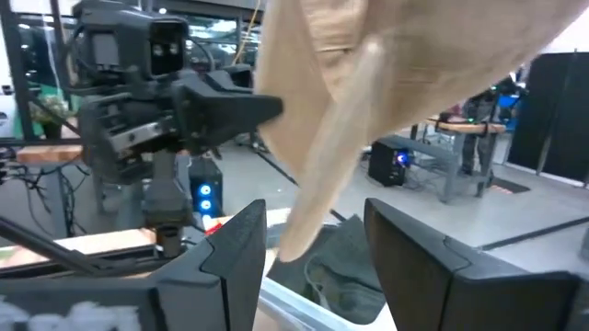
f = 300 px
Is point <356, 199> more than 2 m from where the picture was taken? Yes.
Quick one: point <247, 193> nearer the lens than point <292, 152>? No.
What's the depth of point <568, 166> in this frame, in m? Approx. 3.82 m.
Need depth of point <390, 261> from the camera. Answer in m. Approx. 0.09 m.
